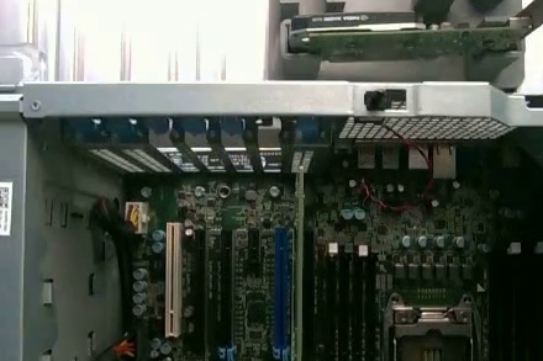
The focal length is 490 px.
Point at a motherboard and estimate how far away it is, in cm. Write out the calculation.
Position in the image: (320, 306)
Edges: (137, 327), (527, 321)
Size in the image = sqrt((527 - 137)^2 + (327 - 321)^2) = 390 px
Actual size ≈ 29.9 cm
Distance = focal length * actual size / size in the image = 490 * 29.9 / 390 = 37.6 cm
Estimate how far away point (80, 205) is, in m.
0.302
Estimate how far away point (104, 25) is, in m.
0.404
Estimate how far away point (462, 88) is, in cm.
22.9
